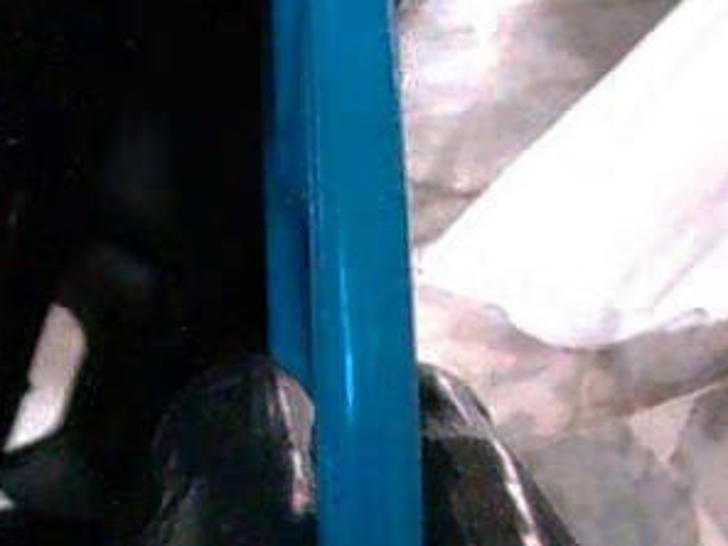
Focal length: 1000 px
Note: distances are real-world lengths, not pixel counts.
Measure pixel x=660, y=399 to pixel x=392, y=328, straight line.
About 105.4cm
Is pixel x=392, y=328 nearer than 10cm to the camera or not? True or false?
True
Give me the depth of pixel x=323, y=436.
About 6.2cm
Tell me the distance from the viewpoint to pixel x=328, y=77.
About 7.2cm
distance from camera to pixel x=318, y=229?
About 6.8cm
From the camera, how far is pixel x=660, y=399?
About 106.3cm
